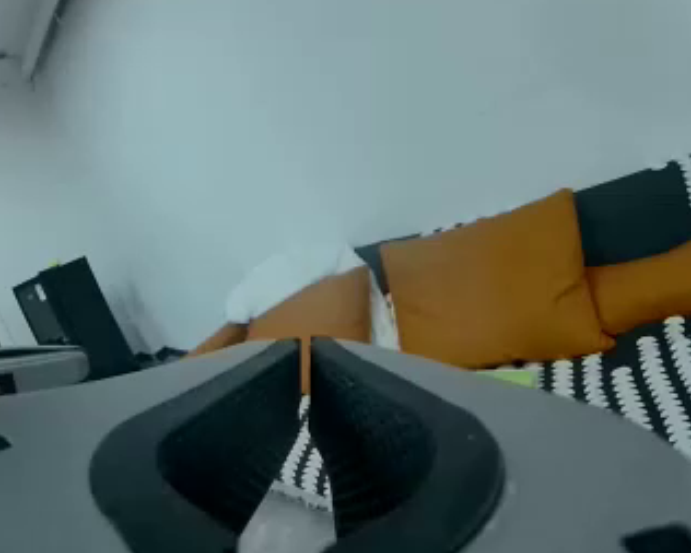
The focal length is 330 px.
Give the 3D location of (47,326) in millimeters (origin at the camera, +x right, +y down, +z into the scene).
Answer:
(-1826, 444, 1660)

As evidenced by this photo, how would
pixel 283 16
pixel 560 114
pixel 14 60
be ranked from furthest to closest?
pixel 14 60 → pixel 283 16 → pixel 560 114

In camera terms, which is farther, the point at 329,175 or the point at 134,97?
the point at 134,97

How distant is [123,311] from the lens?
98.65 inches

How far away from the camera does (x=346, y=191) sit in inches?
43.45

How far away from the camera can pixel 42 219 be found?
6.221ft

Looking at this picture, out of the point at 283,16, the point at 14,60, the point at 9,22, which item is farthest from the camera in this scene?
the point at 14,60

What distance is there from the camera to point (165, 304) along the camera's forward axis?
2162 millimetres

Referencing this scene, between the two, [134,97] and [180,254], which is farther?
[180,254]

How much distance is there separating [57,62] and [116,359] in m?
2.247

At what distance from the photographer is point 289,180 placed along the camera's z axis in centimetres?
118.1

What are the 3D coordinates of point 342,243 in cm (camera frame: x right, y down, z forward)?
(-1.1, -11.5, 119.2)

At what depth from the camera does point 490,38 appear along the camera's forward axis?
2.225ft

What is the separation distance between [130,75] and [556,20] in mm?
1860

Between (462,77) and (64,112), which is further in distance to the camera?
(64,112)

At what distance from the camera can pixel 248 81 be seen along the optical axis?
1032 mm

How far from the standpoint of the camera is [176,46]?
1074 mm

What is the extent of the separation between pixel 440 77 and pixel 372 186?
405mm

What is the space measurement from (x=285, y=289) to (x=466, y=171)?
71.5 centimetres

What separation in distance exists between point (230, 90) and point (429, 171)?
0.819m

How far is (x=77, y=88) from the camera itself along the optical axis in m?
1.554

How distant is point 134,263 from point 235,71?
5.646ft

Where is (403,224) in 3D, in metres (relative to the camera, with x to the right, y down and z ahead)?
(0.192, -0.166, 1.078)
